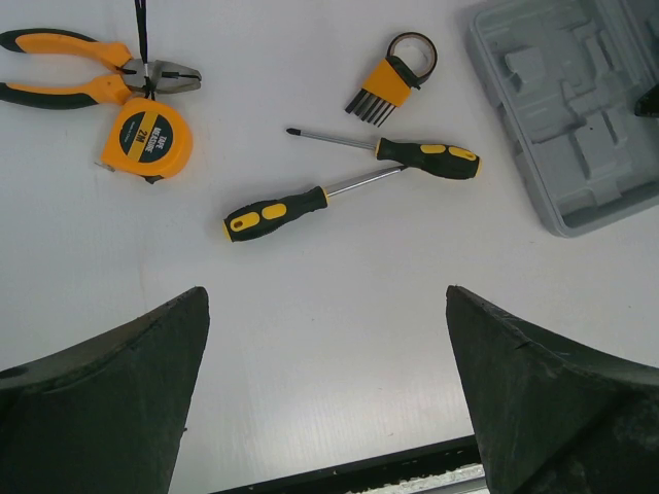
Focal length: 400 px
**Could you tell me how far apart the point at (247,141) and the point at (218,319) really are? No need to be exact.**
Around 15 cm.

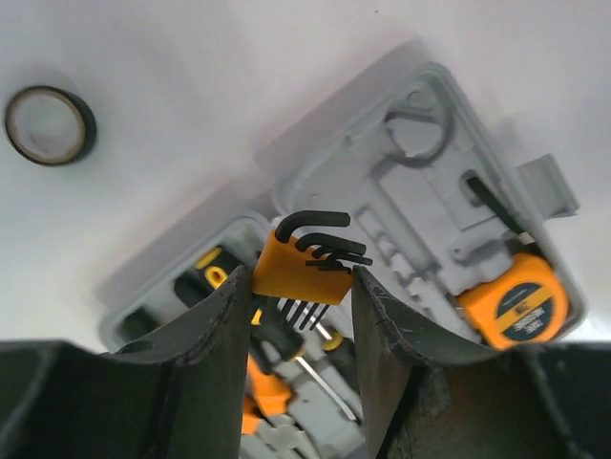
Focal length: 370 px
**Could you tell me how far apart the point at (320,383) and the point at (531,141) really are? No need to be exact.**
Around 21 cm.

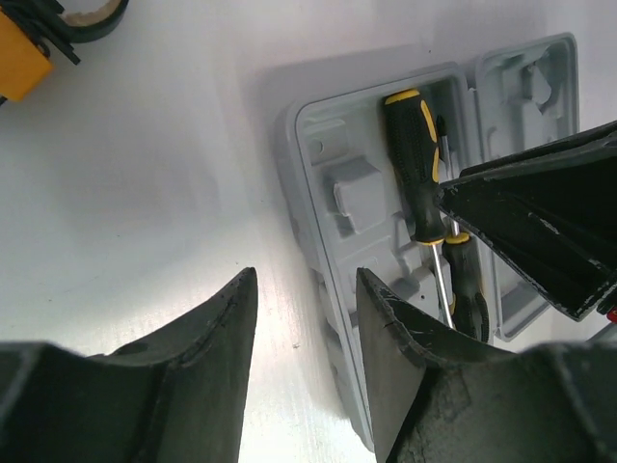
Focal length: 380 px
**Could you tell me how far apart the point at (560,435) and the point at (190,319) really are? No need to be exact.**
Around 8 cm.

